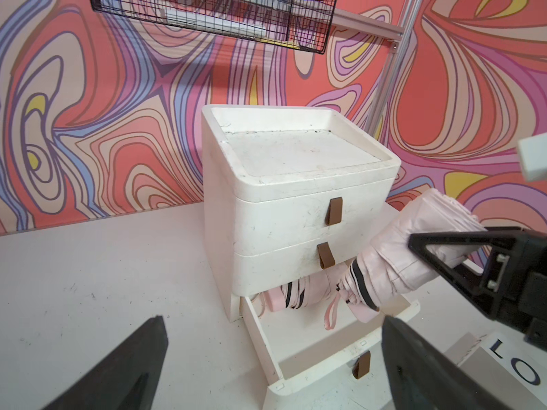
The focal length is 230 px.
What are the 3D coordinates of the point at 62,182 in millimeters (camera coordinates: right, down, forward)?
(-454, -46, 489)

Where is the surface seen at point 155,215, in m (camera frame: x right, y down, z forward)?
(-0.292, 0.023, 0.565)

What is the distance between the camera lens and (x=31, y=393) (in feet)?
0.912

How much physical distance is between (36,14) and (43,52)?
5.1 cm

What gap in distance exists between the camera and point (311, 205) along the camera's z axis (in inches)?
11.10

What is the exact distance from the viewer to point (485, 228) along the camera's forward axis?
218 mm

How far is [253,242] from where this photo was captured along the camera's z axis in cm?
27.6

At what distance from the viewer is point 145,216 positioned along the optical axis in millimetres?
556

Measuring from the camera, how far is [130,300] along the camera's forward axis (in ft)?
1.262

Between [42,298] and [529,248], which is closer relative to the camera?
[529,248]

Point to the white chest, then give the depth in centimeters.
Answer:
[279, 219], 27.2 centimeters

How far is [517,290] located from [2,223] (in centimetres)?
80.5

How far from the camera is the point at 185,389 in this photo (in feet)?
0.989

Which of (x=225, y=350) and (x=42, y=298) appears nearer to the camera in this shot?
(x=225, y=350)

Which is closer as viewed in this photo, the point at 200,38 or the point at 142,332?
the point at 142,332

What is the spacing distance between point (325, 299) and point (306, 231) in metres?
0.182

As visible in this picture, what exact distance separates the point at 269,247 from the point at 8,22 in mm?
529

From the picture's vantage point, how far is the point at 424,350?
0.243 ft
